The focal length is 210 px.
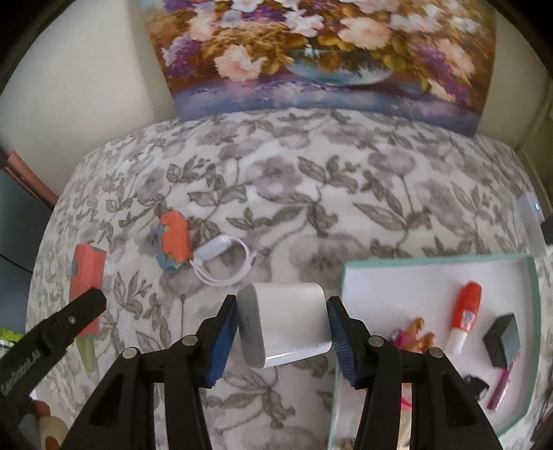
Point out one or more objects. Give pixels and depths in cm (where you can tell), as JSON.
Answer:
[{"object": "white rounded box", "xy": [287, 318], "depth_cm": 9.7}, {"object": "mint-rimmed tray", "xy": [439, 257]}, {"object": "purple pen", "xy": [501, 387]}, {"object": "black block", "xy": [503, 340]}, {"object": "coiled white cable", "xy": [225, 266]}, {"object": "flower painting", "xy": [329, 51]}]

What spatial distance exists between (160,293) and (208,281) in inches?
2.97

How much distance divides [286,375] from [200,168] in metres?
0.28

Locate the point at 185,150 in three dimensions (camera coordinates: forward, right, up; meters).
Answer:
(0.305, -0.159, 0.155)

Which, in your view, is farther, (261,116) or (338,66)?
(261,116)

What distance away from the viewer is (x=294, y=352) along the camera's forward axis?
0.09m

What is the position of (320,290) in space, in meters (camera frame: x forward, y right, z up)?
(0.109, 0.021, -0.025)

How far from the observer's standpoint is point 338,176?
0.24 meters

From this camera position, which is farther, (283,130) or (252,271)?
(283,130)

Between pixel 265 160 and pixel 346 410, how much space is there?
0.30m

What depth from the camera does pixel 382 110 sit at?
0.28 meters

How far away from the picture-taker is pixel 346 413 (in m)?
0.14

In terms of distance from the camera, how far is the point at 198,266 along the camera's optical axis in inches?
7.71

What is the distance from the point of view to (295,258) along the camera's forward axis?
0.673 feet

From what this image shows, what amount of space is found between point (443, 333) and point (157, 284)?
314 mm

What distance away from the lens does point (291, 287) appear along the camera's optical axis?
0.11 meters

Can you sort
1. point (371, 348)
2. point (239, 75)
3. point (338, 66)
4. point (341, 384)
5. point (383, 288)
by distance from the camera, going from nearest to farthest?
1. point (371, 348)
2. point (341, 384)
3. point (383, 288)
4. point (338, 66)
5. point (239, 75)

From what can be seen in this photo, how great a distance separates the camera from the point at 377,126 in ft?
0.88
